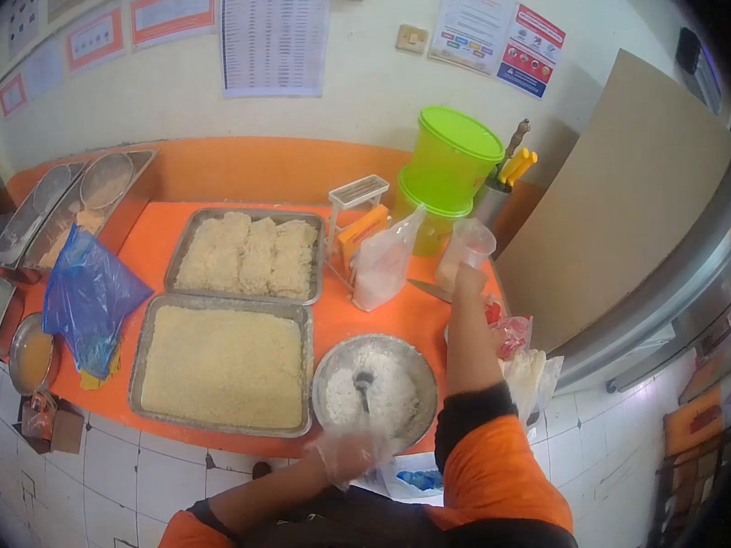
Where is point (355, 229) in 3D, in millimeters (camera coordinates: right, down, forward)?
(-19, -86, 540)

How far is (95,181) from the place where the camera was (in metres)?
0.583

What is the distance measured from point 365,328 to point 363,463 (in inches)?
13.70

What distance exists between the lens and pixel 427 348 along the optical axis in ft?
2.088

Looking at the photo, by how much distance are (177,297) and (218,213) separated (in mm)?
280

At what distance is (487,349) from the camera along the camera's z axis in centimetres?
39.0

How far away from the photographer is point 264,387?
0.471 m

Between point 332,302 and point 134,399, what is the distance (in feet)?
1.654

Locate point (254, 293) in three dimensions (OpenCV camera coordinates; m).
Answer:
(-0.243, 0.043, 0.581)

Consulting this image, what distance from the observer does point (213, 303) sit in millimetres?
538

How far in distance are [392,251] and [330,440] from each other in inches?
13.36

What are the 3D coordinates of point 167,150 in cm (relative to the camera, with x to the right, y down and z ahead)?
(-66.5, -42.7, 71.3)

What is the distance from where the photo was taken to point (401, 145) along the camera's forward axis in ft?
2.721

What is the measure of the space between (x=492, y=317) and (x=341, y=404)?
364 mm

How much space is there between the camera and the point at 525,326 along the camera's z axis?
54.8 centimetres

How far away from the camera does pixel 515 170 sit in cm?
62.9

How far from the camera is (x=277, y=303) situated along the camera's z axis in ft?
1.864
